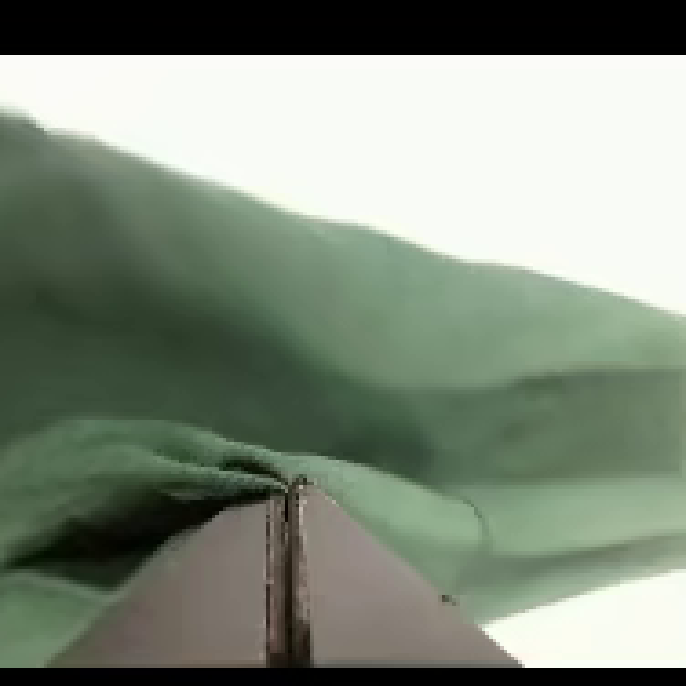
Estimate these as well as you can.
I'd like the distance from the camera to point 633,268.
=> It's 47.8 cm away.
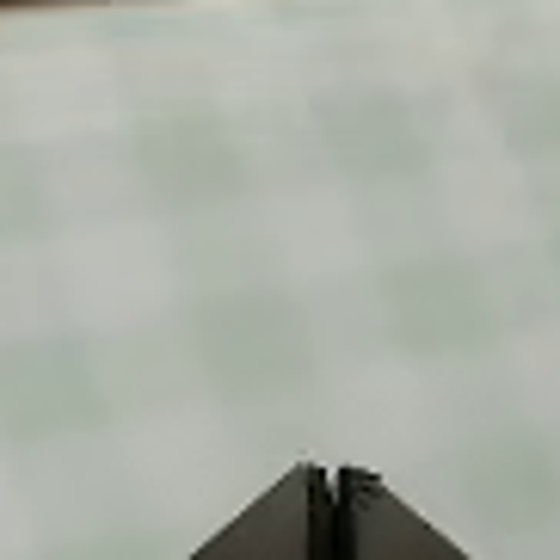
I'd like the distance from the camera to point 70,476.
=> It's 50.0 cm away.
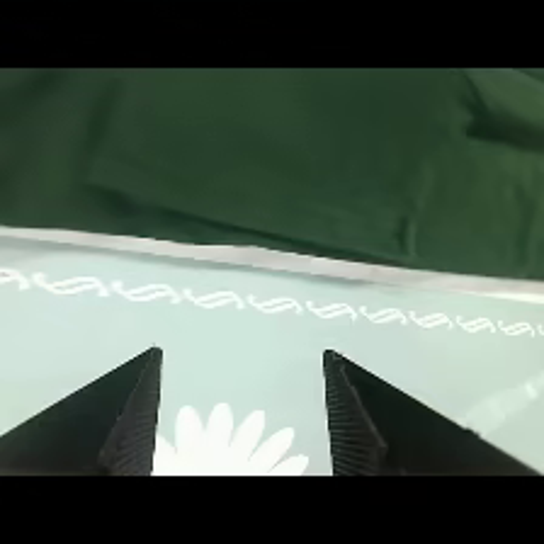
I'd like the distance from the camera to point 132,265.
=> It's 27.7 cm away.
